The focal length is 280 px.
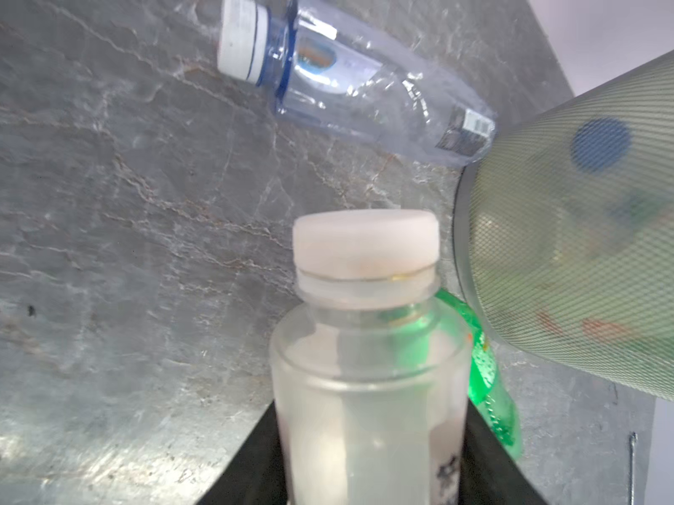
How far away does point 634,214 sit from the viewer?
14.0 centimetres

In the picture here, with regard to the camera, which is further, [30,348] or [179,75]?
[179,75]

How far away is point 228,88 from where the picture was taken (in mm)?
166

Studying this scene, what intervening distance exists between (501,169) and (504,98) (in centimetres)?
12.4

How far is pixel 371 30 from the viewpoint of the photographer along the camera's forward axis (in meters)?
0.152

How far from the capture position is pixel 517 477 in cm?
5.7

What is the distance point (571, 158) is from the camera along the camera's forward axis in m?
0.172

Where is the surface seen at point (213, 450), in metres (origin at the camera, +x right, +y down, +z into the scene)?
(-0.065, 0.099, 0.160)

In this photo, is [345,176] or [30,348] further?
[345,176]

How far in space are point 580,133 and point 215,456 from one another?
286mm

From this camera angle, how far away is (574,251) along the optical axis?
16.7 cm

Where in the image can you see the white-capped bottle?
[369,394]

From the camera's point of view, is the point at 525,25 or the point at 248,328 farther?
the point at 525,25

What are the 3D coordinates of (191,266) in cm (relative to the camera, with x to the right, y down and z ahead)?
(-7.5, 0.6, 15.7)

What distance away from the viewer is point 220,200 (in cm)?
16.4

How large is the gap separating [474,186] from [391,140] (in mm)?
105

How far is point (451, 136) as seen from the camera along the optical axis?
179 millimetres

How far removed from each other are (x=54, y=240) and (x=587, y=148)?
0.942 feet
